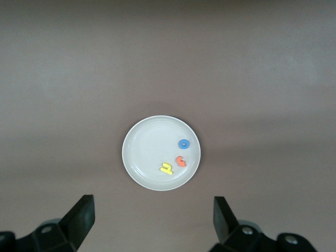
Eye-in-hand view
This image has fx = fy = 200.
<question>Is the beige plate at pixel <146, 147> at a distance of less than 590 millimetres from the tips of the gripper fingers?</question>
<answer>yep</answer>
